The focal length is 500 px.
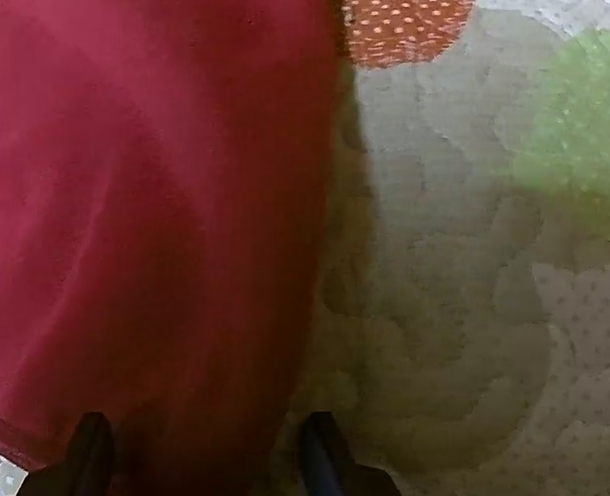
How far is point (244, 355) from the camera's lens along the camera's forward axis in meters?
0.127

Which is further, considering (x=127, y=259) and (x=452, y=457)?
(x=127, y=259)

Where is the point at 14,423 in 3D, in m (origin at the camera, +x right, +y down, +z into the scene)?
(-0.088, 0.054, 0.128)

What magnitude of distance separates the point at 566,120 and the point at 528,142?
17 millimetres

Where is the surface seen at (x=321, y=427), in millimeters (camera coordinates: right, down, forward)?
(5, 40, 108)

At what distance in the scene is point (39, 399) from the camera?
129 millimetres

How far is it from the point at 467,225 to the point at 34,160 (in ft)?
0.483

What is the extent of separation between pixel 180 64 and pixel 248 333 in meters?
0.090

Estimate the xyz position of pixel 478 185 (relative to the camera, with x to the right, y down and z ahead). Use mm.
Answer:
(51, -18, 139)

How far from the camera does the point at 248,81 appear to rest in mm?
151

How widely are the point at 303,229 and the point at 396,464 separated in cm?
6.8

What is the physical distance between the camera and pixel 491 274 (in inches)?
5.12

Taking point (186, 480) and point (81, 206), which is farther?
point (81, 206)

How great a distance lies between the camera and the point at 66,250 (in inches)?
5.68

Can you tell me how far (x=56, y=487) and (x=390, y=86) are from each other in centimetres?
14.5

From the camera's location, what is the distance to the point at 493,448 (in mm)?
115

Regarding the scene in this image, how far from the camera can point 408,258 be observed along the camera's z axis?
0.137 metres

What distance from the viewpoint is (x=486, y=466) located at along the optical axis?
114mm

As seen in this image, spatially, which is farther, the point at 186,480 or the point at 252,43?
the point at 252,43

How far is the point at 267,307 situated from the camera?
13.1 centimetres

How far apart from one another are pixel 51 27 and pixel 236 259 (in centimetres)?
14.3
